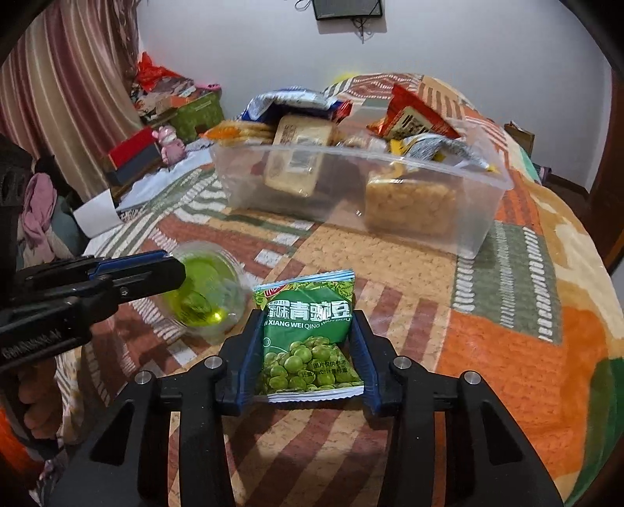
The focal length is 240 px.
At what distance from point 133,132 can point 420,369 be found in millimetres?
1981

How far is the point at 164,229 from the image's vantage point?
0.849ft

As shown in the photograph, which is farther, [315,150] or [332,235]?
[332,235]

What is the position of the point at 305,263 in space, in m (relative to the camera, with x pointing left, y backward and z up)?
(-0.001, -0.177, -0.003)

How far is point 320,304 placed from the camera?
11.5 centimetres

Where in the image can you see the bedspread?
(527, 351)

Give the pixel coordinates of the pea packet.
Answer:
[308, 332]

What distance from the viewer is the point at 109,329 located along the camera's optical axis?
0.481ft

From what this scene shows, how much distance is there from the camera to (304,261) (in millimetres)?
178

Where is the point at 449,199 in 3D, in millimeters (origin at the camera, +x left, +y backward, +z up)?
(-97, -137, 39)

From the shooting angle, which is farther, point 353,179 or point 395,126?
point 395,126

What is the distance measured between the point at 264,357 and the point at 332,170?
0.134 metres

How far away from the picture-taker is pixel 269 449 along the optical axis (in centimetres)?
7.7

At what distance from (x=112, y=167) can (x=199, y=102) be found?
856 mm

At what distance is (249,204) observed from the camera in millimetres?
244

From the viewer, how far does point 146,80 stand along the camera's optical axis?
48.41 inches

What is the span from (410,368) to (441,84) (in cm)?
81.3

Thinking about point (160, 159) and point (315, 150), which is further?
point (160, 159)

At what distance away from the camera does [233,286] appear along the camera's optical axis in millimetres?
143
